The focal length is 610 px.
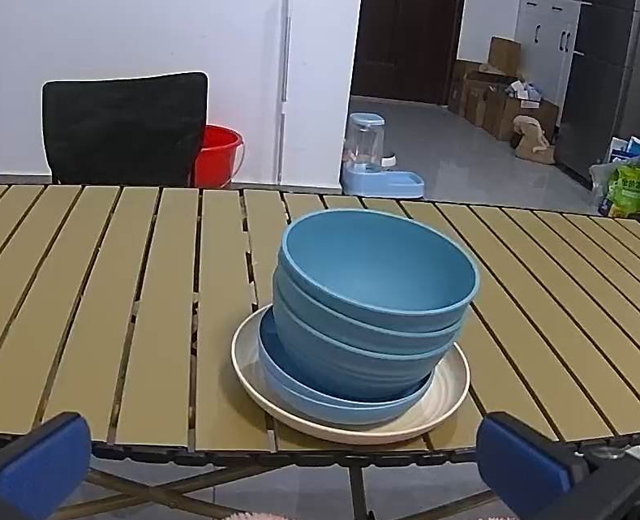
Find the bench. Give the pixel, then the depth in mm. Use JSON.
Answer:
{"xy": [5, 312], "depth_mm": 531}

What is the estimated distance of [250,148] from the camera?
205.1cm

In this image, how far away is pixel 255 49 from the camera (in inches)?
74.87

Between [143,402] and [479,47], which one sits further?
[479,47]

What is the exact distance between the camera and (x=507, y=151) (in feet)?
11.306

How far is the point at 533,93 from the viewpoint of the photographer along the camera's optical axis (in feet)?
12.456

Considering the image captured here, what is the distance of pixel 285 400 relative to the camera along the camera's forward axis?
0.439 metres

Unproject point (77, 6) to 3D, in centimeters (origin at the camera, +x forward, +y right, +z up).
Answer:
(175.3, -78.6, 84.0)

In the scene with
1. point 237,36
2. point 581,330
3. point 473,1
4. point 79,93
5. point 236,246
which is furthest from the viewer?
point 473,1

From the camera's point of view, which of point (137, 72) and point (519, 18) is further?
point (519, 18)

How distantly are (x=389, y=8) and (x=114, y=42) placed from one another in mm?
2712

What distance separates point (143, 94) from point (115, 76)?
81.8cm

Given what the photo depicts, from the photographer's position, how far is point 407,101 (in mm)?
4344

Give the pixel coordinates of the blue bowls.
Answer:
(374,296)

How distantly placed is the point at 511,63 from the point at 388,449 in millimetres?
4286

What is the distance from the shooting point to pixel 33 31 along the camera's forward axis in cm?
176.7

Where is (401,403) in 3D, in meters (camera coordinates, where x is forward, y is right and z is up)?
(0.430, 0.059, -0.104)

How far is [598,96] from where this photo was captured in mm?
2833

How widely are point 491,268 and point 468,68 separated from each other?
3806mm
